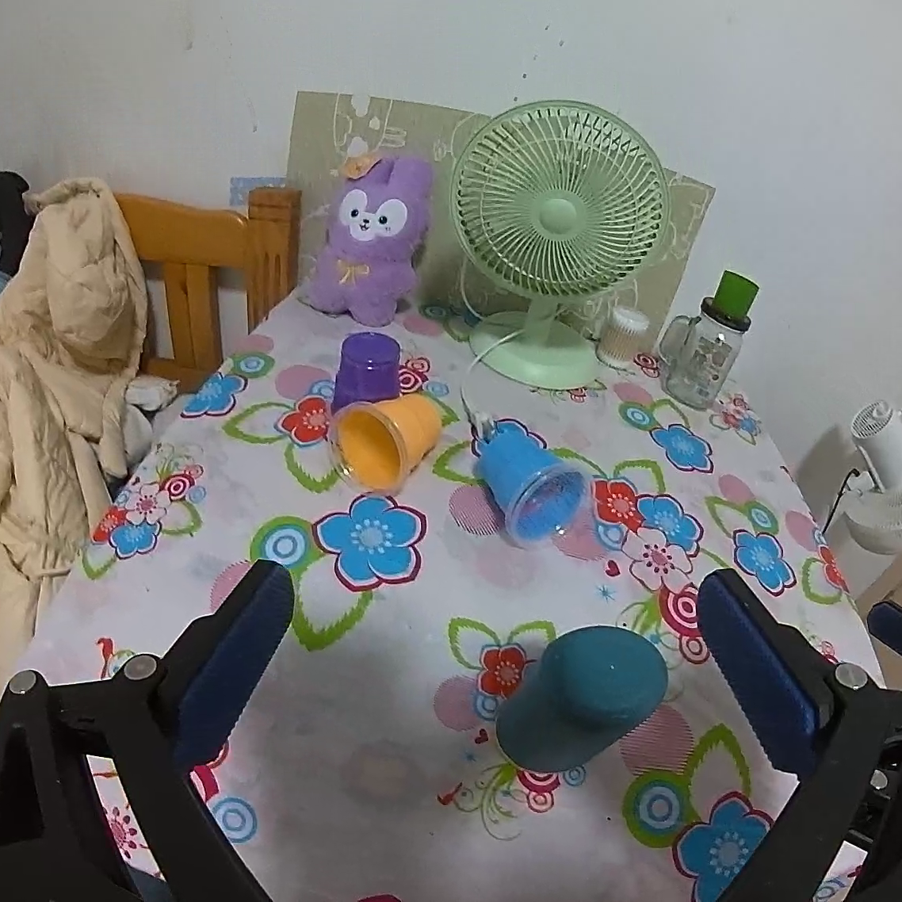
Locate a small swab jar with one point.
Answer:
column 625, row 340
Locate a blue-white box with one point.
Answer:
I can't spot any blue-white box.
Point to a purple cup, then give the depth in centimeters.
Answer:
column 368, row 372, 41.3 cm
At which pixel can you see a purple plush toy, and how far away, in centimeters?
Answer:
column 372, row 237, 56.0 cm
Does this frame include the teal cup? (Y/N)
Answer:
Y
